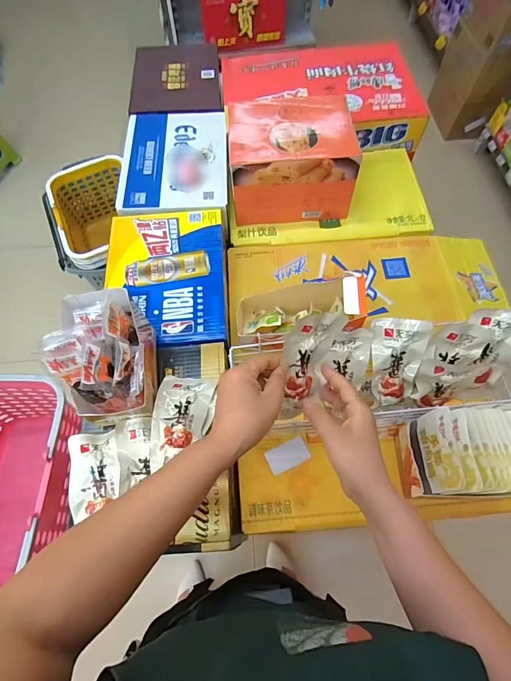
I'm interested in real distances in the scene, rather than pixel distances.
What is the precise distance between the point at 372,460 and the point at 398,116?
74.4 cm

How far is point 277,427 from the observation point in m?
0.538

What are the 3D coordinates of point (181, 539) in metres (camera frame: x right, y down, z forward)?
(-0.089, 0.238, 0.443)

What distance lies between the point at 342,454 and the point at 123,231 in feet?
1.774

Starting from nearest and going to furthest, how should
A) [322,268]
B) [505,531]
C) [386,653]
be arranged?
[386,653] < [322,268] < [505,531]

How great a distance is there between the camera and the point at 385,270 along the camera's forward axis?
68.5 centimetres

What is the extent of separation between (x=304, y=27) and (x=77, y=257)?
54.66 inches

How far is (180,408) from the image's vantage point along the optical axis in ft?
1.604

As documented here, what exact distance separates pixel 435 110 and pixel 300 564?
7.710 feet

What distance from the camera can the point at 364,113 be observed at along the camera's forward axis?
30.84 inches

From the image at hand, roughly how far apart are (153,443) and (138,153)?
1.958ft

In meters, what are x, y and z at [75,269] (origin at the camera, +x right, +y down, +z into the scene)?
(-0.612, -0.243, 1.265)

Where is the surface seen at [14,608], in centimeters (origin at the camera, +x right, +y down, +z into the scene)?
(-16.4, 18.2, 25.2)

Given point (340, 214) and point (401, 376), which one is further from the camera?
point (340, 214)

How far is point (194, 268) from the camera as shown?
0.631m

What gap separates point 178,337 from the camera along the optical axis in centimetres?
57.5

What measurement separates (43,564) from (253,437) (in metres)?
0.191

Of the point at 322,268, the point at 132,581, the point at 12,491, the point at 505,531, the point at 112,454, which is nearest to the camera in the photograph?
the point at 132,581

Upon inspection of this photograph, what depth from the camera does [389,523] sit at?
1.118 ft

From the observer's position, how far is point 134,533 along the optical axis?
304 millimetres

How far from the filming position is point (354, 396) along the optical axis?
1.313 ft

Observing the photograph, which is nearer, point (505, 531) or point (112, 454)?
point (112, 454)

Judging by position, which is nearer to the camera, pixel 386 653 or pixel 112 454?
pixel 386 653
